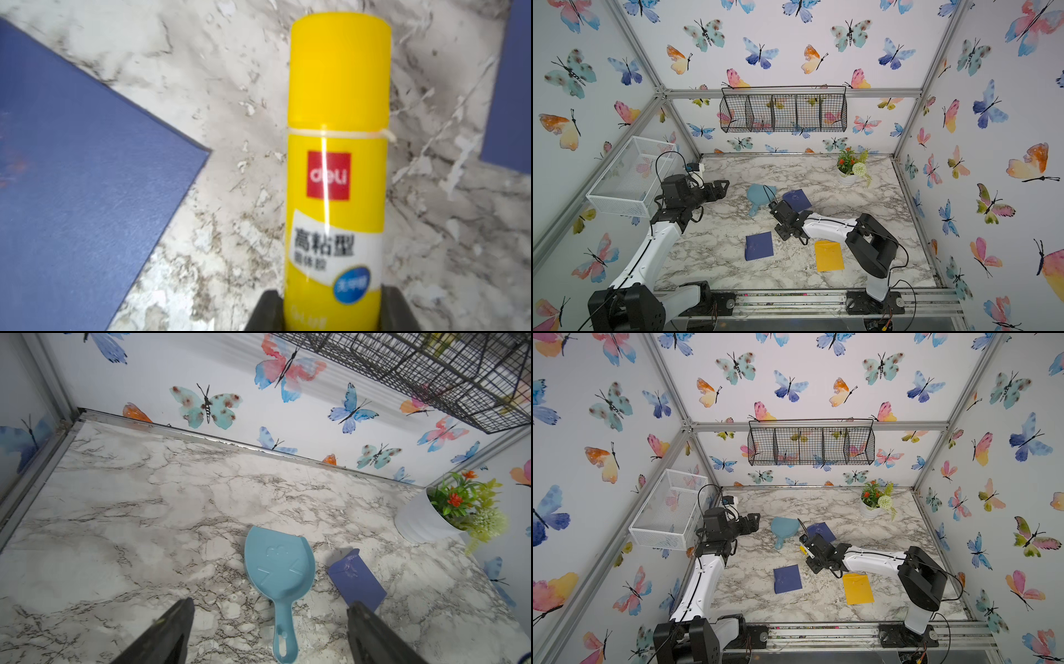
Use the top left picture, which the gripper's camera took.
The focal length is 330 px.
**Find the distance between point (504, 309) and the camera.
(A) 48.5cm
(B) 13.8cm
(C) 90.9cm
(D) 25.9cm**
B

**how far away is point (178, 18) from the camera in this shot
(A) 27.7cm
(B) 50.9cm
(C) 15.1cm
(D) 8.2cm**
C

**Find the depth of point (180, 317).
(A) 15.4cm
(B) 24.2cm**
A

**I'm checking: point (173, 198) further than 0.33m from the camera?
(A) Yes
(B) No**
B

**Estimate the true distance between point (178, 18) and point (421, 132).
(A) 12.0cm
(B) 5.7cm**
A

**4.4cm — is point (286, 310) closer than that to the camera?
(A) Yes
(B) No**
B

